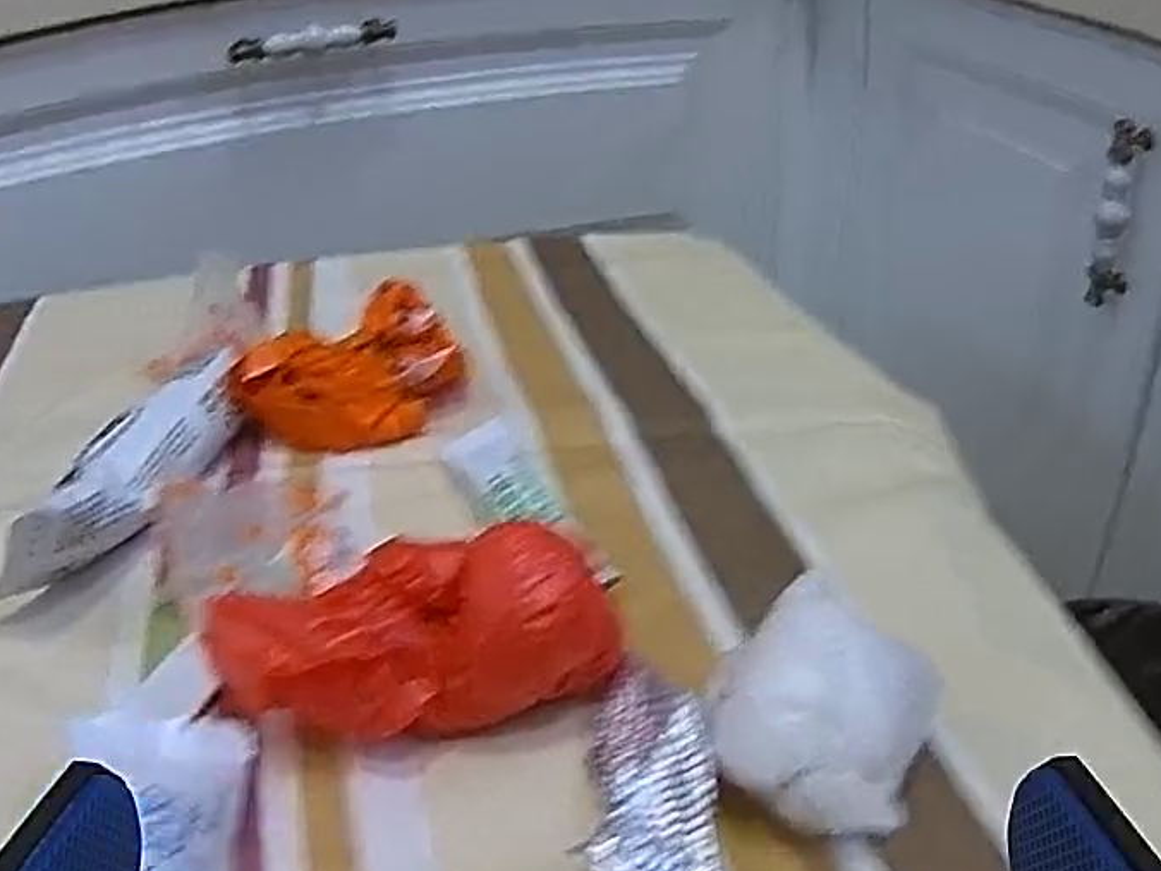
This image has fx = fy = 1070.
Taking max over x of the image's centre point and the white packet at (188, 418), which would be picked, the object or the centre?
the centre
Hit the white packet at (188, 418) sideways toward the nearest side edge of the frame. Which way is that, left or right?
left
